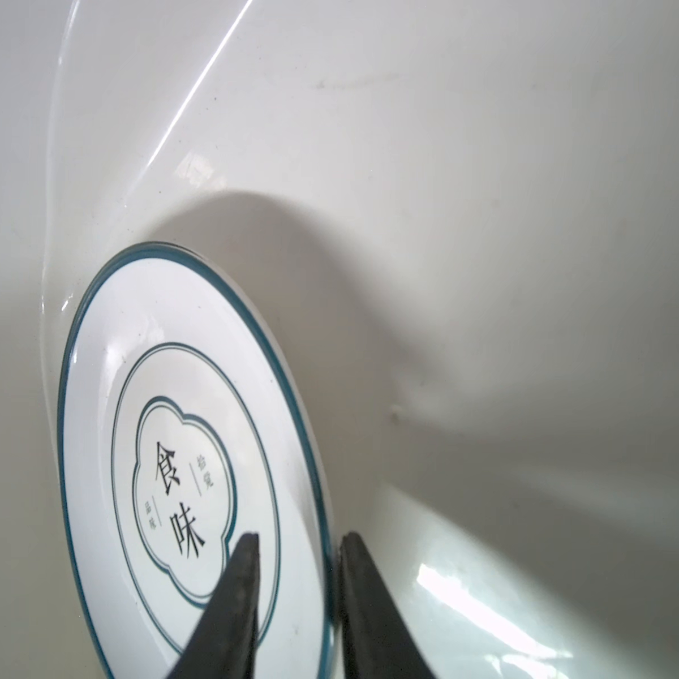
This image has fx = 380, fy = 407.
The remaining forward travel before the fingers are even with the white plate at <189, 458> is 0.051 m.
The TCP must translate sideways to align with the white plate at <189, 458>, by 0.041 m to the left.
